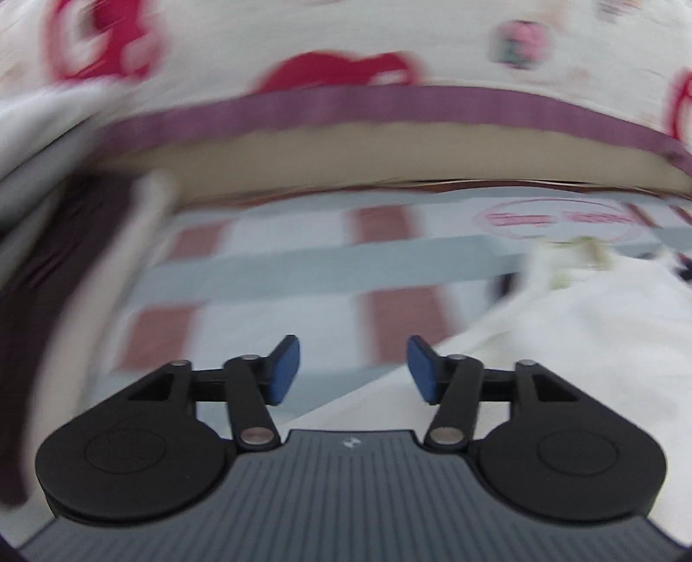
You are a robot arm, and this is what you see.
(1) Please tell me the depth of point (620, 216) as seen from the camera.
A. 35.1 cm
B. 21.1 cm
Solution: A.
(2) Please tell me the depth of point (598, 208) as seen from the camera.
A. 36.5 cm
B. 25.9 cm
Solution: A.
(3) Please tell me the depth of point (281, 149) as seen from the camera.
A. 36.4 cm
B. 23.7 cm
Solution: A.
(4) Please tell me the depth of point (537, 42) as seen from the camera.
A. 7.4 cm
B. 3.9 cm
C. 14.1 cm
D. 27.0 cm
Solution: D.
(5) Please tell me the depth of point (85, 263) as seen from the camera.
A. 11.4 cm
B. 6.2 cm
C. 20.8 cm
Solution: C.
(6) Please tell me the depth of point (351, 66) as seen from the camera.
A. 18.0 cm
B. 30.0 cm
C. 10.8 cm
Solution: B.
